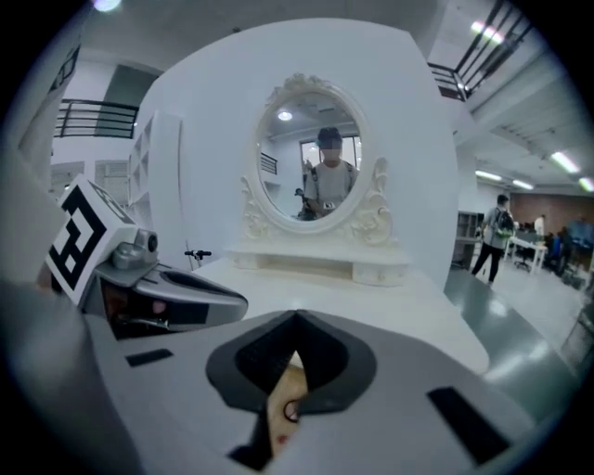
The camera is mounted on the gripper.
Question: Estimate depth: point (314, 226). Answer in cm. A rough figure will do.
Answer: 57 cm.

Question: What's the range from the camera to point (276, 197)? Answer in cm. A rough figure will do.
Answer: 66 cm.

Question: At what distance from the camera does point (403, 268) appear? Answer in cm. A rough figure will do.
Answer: 39 cm.

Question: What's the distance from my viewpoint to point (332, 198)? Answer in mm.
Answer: 556 mm.

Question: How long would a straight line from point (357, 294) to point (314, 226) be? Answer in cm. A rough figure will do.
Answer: 30 cm.

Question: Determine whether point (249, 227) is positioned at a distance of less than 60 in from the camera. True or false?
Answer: True.

